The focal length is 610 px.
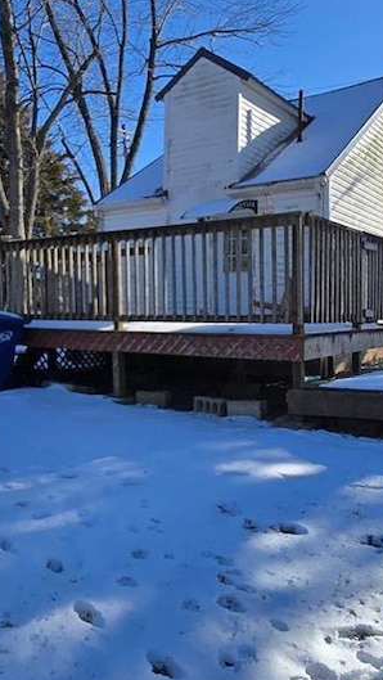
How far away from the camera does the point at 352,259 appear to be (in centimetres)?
715

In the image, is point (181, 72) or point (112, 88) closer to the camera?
point (181, 72)

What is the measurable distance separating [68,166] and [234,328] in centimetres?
2161

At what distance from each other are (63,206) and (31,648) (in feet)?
86.8

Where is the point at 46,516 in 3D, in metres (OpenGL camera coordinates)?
(-0.76, -0.92, -3.19)

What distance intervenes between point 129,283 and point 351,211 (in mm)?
6996

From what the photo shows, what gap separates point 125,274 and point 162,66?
45.1 feet

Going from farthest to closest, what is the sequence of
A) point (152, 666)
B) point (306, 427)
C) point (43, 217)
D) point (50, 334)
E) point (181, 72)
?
point (43, 217), point (181, 72), point (50, 334), point (306, 427), point (152, 666)

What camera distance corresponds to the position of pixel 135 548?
9.48ft

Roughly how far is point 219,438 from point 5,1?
414 inches

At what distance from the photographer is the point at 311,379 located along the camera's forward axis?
6934 millimetres

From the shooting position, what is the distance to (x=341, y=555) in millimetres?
2872

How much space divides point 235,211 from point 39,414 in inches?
307

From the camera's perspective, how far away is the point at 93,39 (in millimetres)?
17676

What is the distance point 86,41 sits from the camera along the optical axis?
714 inches

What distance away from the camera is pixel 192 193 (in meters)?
13.4

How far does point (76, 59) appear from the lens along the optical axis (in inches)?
702

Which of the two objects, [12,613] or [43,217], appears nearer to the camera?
[12,613]

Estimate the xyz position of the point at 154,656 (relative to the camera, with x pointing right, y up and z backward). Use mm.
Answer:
(-127, -1101, -2130)

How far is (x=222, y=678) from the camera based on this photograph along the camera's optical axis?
2039 millimetres

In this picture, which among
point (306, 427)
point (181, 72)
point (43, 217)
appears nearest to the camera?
point (306, 427)

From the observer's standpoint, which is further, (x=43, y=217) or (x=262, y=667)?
(x=43, y=217)

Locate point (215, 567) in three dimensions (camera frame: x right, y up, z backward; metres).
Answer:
(0.11, -1.02, -2.73)
